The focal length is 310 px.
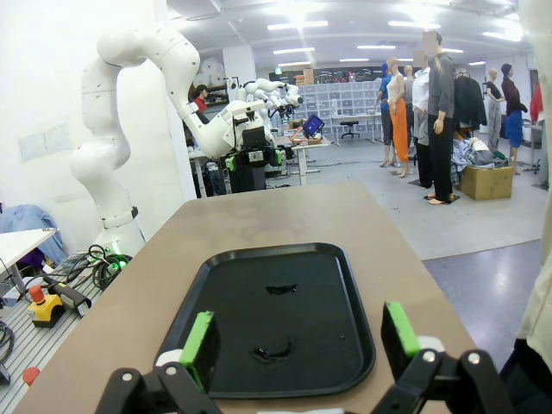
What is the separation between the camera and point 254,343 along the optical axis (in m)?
0.362

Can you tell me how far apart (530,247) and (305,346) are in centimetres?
263.1

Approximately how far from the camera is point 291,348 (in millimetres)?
345

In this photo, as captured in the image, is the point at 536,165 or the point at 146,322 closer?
the point at 146,322

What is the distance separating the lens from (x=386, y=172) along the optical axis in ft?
14.867

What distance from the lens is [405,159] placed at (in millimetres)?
4208

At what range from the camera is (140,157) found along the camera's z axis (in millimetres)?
1902

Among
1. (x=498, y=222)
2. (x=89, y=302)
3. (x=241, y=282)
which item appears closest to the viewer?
(x=241, y=282)

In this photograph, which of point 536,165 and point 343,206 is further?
point 536,165

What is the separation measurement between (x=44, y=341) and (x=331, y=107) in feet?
19.308

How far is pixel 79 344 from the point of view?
1.268 ft

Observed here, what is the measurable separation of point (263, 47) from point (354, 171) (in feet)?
9.730

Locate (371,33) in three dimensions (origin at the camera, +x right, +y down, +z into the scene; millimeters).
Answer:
(1940, -3541, 5151)

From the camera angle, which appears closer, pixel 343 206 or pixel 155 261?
pixel 155 261

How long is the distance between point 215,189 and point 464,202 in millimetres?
2873

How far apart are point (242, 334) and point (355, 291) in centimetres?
16.1

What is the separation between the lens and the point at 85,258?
0.923 meters

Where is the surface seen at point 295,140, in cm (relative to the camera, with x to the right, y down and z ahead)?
(25.4, -79.1, 317.8)

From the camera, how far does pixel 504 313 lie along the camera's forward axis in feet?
4.705

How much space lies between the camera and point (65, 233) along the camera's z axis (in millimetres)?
2198

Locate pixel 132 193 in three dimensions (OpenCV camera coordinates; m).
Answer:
(-0.936, -0.156, 1.989)

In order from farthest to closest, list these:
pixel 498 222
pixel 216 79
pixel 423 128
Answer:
pixel 216 79 > pixel 423 128 > pixel 498 222

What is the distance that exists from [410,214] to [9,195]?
384.6 centimetres
